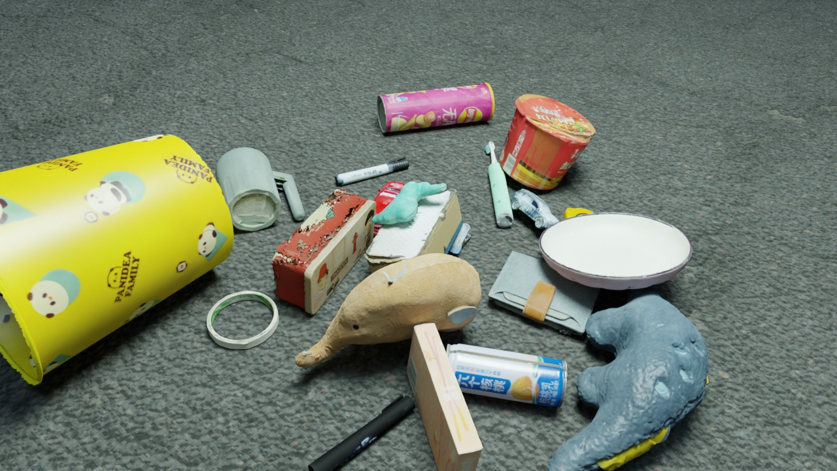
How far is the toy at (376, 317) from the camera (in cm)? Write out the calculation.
Opposite edges: (295, 357), (477, 311)
Real size ≈ 21.4 cm
Size in the image = √((477 − 295)² + (357 − 311)²) = 188 px
Focal length ≈ 600 px
Depth = focal length × real size / size in the image = 600 × 21.4 / 188 = 68.3 cm
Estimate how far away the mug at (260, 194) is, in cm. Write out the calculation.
Opposite edges: (239, 147), (266, 228)
Real size ≈ 12.7 cm
Size in the image = √((266 − 239)² + (228 − 147)²) = 85 px
Depth = focal length × real size / size in the image = 600 × 12.7 / 85 = 89.6 cm
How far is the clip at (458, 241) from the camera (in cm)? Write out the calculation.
Opposite edges: (469, 224), (452, 255)
Real size ≈ 5.1 cm
Size in the image = √((469 − 452)² + (255 − 224)²) = 35 px
Depth = focal length × real size / size in the image = 600 × 5.1 / 35 = 87.4 cm
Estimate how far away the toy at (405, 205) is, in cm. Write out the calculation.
Opposite edges: (372, 221), (446, 184)
Real size ≈ 11.3 cm
Size in the image = √((446 − 372)² + (221 − 184)²) = 83 px
Depth = focal length × real size / size in the image = 600 × 11.3 / 83 = 81.7 cm
